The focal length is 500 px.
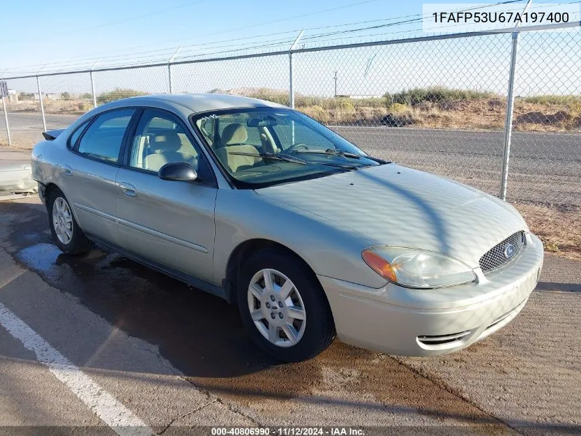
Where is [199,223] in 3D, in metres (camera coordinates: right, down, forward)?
(-0.63, 0.04, 3.51)

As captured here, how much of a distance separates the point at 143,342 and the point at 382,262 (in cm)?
182

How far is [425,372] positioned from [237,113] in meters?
2.44

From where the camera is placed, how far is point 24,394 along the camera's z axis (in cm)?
291

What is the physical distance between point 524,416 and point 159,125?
331 cm

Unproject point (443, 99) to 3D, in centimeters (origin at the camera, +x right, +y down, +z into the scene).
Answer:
(383, -296, 1251)

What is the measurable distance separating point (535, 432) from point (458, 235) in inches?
43.1

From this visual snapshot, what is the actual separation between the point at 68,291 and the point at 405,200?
3.01 meters

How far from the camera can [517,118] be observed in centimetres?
2298

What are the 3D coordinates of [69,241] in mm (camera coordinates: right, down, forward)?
(-2276, 244, 5168)

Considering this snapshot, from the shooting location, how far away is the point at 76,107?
38.9m

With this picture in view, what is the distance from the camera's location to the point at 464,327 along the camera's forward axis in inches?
106

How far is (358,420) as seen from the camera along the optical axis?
267 cm

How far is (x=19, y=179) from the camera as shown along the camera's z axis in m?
8.10

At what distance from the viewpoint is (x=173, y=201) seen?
367 cm

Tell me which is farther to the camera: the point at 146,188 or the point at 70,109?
the point at 70,109

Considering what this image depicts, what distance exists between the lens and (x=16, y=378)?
3076mm

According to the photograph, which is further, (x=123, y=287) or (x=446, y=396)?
(x=123, y=287)

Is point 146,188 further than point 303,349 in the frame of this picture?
Yes

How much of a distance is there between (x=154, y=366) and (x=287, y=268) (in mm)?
1075

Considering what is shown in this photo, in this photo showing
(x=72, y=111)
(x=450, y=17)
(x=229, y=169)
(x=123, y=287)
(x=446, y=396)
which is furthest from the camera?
(x=72, y=111)

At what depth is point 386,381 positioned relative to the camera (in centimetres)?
303

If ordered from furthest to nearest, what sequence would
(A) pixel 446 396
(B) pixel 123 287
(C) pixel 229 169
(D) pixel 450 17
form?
(D) pixel 450 17 > (B) pixel 123 287 > (C) pixel 229 169 > (A) pixel 446 396
